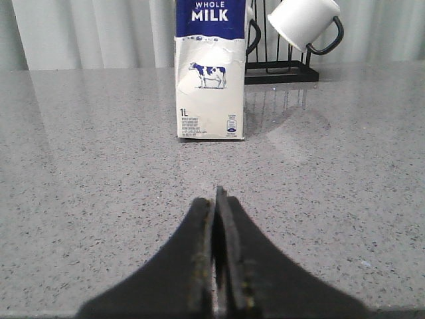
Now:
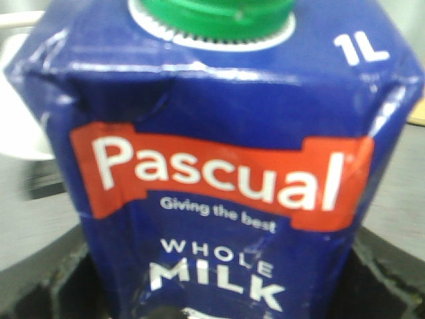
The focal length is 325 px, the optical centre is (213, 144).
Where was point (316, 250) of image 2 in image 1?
out of view
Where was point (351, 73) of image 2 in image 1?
out of view
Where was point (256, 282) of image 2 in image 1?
out of view
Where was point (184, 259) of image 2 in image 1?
out of view
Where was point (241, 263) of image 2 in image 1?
out of view
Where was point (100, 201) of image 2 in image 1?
out of view
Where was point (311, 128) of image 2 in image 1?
out of view
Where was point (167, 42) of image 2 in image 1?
out of view
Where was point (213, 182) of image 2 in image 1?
out of view
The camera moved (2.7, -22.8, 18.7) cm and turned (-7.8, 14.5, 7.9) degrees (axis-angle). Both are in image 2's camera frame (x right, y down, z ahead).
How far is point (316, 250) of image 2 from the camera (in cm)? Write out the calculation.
In image 1: out of view, so can't triangulate
Depth ≈ 6.7 cm
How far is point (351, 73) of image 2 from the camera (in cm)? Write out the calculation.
In image 1: out of view, so can't triangulate
Depth ≈ 4.7 cm
